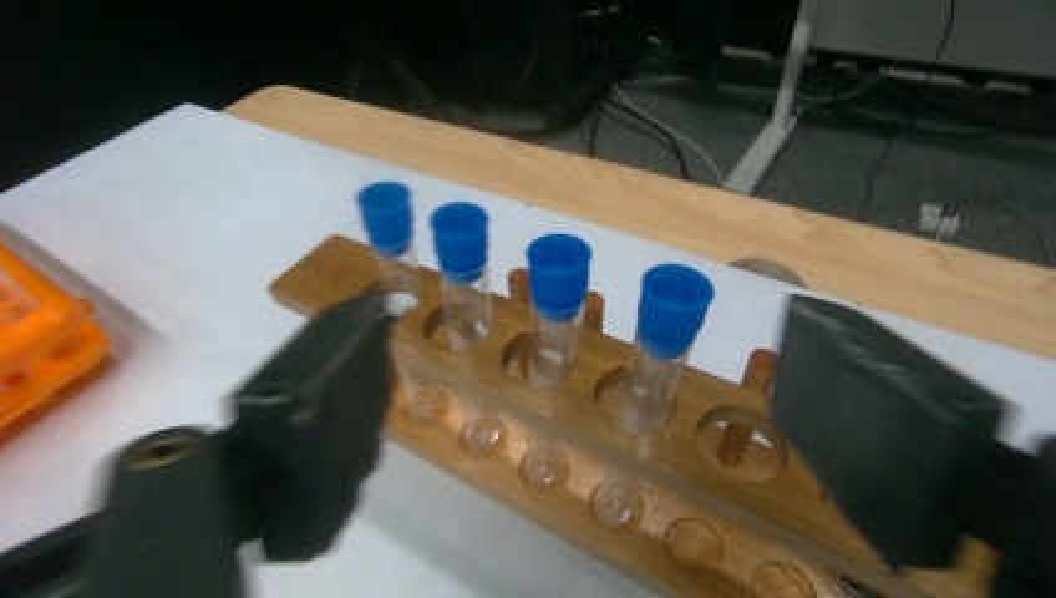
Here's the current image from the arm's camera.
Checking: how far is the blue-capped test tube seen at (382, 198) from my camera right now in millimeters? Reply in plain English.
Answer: From the lens, the blue-capped test tube seen at (382, 198) is about 160 mm away.
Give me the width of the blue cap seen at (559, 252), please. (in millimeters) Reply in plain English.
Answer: A grasp on the blue cap seen at (559, 252) requires a jaw opening of about 14 mm.
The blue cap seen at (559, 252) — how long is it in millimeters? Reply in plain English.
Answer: The maximum extent of the blue cap seen at (559, 252) is roughly 22 mm.
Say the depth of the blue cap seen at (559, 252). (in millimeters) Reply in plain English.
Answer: The estimated depth of the blue cap seen at (559, 252) from the camera is 137 mm.
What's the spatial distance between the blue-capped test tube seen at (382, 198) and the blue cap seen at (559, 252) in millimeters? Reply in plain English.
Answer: The direct distance between the blue-capped test tube seen at (382, 198) and the blue cap seen at (559, 252) works out to 58 mm.
